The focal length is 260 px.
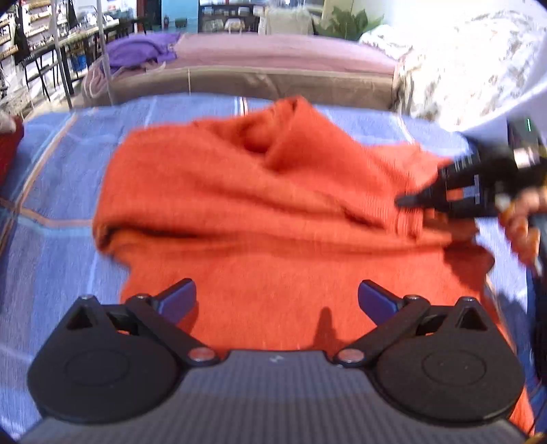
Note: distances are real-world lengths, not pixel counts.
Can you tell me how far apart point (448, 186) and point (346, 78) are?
0.789 metres

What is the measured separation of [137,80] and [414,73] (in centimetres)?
106.4

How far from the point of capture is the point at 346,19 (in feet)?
5.202

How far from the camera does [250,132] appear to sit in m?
0.293

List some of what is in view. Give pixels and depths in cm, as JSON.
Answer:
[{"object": "fuzzy orange knitted sweater", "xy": [260, 205], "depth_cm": 24.4}, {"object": "blue checked bedcover", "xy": [58, 191], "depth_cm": 25.7}]

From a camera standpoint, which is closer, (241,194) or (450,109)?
(241,194)

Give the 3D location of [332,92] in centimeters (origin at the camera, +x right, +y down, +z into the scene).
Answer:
(21.3, -48.2, 85.4)

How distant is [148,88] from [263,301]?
76.8 cm

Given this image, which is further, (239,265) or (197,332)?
(239,265)

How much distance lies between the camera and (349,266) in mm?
240

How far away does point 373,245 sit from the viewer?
24.9cm

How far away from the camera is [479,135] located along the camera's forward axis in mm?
461

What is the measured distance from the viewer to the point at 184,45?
80.2cm

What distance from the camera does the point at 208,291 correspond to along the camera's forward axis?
0.205 meters

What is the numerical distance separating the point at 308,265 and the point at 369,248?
6.8 centimetres

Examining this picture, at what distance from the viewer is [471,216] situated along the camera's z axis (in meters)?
0.203

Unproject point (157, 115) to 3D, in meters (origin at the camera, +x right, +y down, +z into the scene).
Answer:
(-0.202, -0.179, 0.374)

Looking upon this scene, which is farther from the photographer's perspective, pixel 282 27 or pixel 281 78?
pixel 282 27
